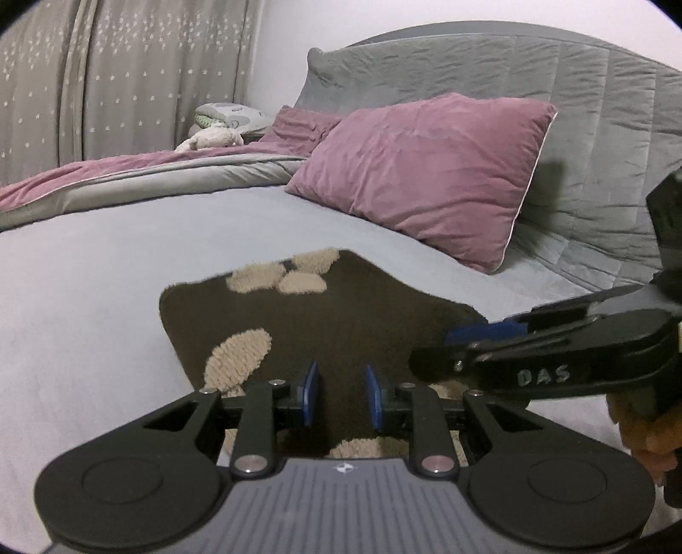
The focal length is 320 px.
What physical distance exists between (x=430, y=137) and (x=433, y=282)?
0.32 metres

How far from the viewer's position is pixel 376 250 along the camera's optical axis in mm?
540

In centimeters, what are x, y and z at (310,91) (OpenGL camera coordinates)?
(-15.6, 97.4, -129.1)

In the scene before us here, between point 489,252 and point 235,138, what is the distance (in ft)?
2.87

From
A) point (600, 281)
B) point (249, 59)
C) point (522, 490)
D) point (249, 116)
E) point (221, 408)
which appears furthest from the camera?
point (249, 59)

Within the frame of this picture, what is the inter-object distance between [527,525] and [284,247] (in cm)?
50.4

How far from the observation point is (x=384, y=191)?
0.62 metres

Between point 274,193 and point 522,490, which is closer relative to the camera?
point 522,490

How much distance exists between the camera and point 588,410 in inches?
9.95

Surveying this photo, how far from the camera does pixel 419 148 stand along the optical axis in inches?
22.67

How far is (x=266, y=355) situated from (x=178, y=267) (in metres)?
0.32

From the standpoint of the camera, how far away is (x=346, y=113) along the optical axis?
43.68 inches

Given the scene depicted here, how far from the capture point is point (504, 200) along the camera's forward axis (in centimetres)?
49.2

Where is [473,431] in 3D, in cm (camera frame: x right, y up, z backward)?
(3.6, -3.8, -7.7)

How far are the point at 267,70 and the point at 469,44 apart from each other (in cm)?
163.9

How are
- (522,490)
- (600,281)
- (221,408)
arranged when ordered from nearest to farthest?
(522,490) → (221,408) → (600,281)

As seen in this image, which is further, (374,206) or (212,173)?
(212,173)

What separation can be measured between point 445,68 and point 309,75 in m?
0.82

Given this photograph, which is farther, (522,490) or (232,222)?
(232,222)

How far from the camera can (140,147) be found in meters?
1.65

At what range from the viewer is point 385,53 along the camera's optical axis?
931mm

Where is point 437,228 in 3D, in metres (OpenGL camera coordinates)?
(0.172, 0.122, -0.555)

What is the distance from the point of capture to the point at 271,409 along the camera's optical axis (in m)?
0.08
